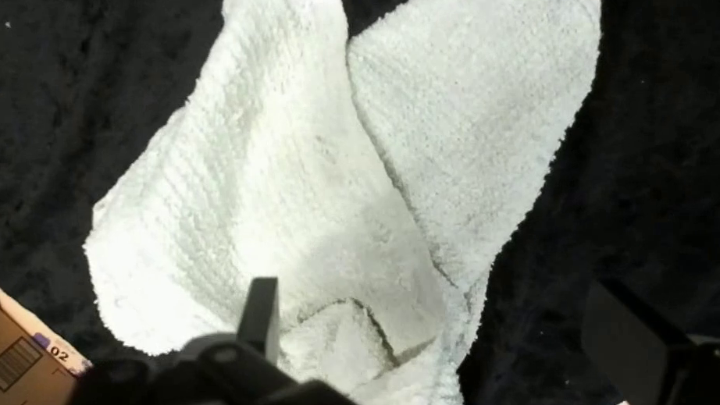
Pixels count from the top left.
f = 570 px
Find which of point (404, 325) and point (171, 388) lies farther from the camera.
Comparing point (171, 388) and point (404, 325), the more distant object is point (404, 325).
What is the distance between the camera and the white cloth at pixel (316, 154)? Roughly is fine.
The white cloth at pixel (316, 154) lies at roughly 0.22 m from the camera.
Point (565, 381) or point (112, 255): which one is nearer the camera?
Point (565, 381) and point (112, 255) differ in depth, and the closer of them is point (112, 255).
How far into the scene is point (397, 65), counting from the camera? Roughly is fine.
The z-distance from the camera to point (397, 65) is 0.21 m.
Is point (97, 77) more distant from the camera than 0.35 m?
no
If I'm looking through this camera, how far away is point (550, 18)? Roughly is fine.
The picture puts point (550, 18) at a depth of 0.20 m.
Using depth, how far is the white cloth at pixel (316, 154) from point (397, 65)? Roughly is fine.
The Euclidean distance from the white cloth at pixel (316, 154) to point (397, 65) measures 0.04 m.
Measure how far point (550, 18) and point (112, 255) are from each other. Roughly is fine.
The estimated distance from point (112, 255) to point (550, 18) is 0.18 m.
